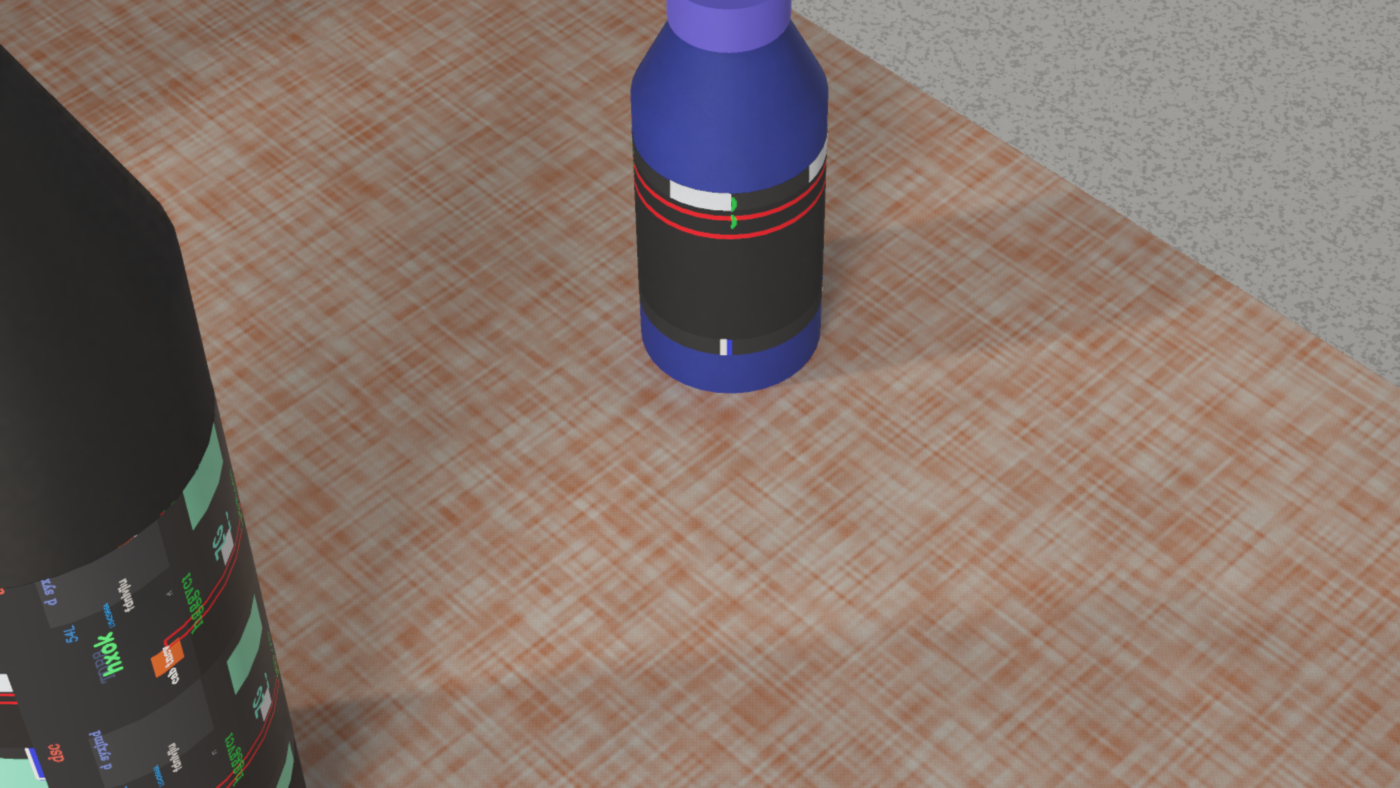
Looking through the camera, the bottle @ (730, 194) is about 0.610m away.
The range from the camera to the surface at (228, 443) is 0.654m.
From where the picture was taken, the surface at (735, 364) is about 0.655m away.
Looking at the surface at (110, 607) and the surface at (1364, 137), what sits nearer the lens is the surface at (110, 607).
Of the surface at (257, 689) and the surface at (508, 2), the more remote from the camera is the surface at (508, 2).
